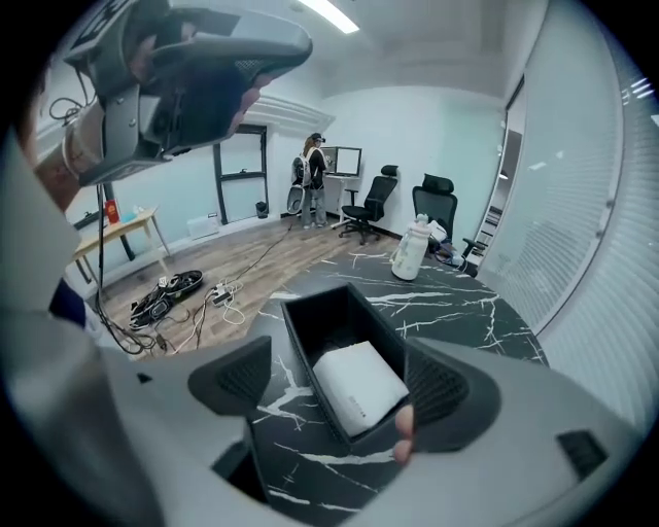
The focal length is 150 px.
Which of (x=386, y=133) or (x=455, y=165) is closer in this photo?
(x=455, y=165)

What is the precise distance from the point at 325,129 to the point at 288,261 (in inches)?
116.86

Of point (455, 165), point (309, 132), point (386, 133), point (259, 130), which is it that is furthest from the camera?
point (309, 132)

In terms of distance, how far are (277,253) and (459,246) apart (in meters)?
2.731

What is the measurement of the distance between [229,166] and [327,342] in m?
3.406

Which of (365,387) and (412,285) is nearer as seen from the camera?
(365,387)

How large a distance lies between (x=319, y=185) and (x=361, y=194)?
828 millimetres

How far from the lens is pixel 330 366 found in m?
0.167

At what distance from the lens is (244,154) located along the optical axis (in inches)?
94.89

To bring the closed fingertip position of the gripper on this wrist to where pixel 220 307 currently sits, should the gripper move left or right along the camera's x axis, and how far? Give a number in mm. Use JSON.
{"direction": "left", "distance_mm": 979}

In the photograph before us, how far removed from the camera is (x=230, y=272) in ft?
5.160

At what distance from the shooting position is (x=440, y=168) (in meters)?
1.805

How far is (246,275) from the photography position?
5.120 ft

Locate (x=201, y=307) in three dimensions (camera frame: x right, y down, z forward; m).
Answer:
(-1.178, 0.403, 1.099)

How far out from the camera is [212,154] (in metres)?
1.987

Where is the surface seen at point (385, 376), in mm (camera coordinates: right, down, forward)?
(63, 140, 159)

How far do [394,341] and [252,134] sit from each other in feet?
12.451

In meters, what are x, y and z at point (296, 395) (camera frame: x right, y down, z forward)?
(-0.059, 0.207, 0.192)

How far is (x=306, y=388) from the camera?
0.203 m

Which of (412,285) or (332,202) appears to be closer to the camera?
(412,285)

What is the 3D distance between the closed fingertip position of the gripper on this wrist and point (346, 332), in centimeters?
21.6

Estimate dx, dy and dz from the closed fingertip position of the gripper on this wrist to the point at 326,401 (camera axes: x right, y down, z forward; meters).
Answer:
(0.000, 0.086, 0.016)

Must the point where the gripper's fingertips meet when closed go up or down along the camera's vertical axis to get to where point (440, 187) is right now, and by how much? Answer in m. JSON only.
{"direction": "up", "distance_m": 0.794}

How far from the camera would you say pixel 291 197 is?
2435mm

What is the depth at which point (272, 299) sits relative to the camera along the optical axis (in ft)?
1.178

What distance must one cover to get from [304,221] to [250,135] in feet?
6.915

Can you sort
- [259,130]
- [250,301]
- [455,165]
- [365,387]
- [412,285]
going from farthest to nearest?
1. [259,130]
2. [455,165]
3. [250,301]
4. [412,285]
5. [365,387]
